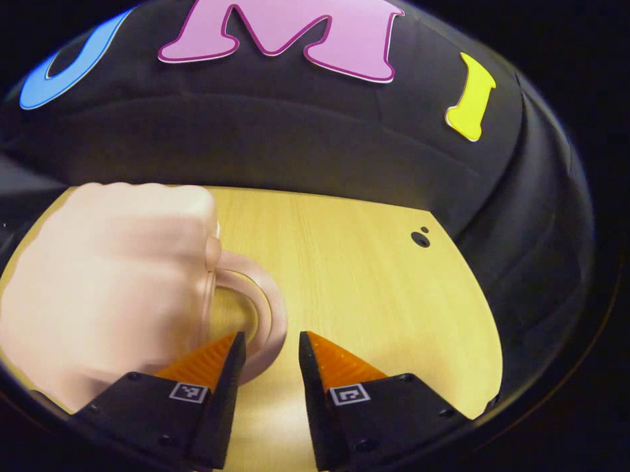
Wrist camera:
Of pixel (277, 80) and pixel (374, 372), the one sitting further away is pixel (277, 80).
As for pixel (390, 255) and pixel (331, 275), the farther away is pixel (390, 255).
Looking at pixel (329, 380) and pixel (355, 171), what sits nearer the lens is pixel (329, 380).
